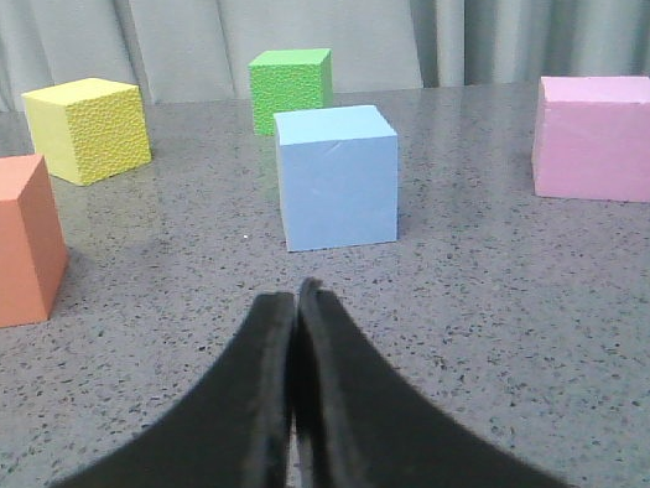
Does moving the yellow cube at (87,129) to the image centre require increasing its x-coordinate?
Answer: Yes.
Between the yellow cube at (87,129) and the blue block at (337,176), which has the smaller pixel column number, counting from the image's left edge: the yellow cube at (87,129) or the blue block at (337,176)?
Answer: The yellow cube.
